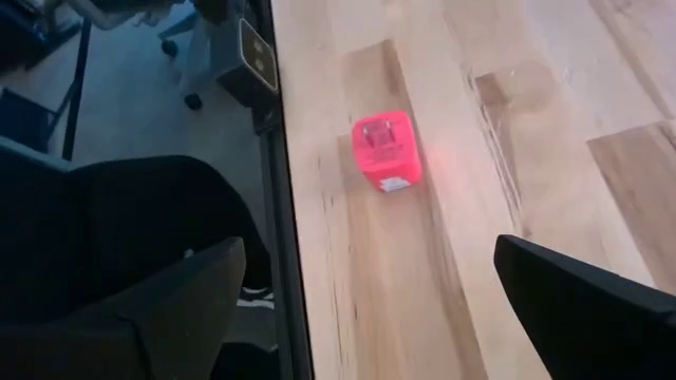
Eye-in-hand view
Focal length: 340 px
The pink plug block is roughly 0.033 m across.
The distance from the camera to the pink plug block is 0.192 m.
At full length, the pink plug block measures close to 0.047 m.
